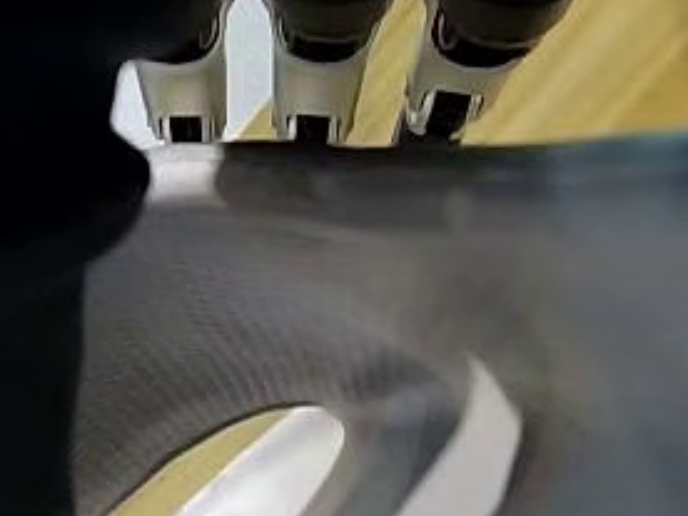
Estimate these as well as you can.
Of pixel 93,310 and pixel 43,437, nearest the camera position is pixel 43,437.
The depth of pixel 644,38 is 18.6 cm.
From where the picture was taken, pixel 140,258 is about 10.8 cm away.
Given pixel 168,260 and pixel 579,415, the farther one from the lens is pixel 579,415.
Pixel 317,220 is at a depth of 11.1 cm.
